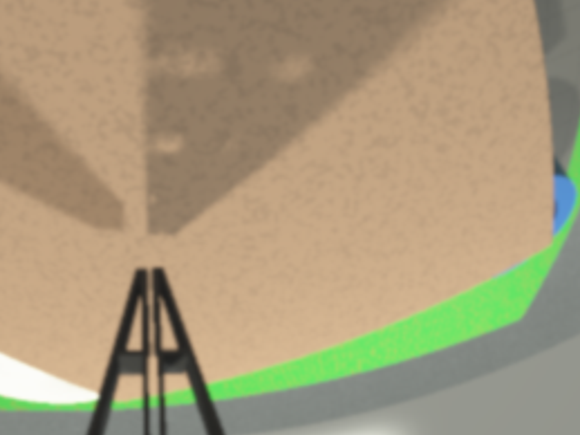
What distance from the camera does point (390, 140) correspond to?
0.128m

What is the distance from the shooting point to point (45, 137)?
0.104 meters

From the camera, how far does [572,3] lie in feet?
0.703

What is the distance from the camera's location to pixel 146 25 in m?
0.087

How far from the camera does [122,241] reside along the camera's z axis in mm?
141

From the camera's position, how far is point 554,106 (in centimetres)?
27.2

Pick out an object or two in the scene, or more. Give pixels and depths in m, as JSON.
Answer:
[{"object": "box", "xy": [175, 16], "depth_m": 0.087}]
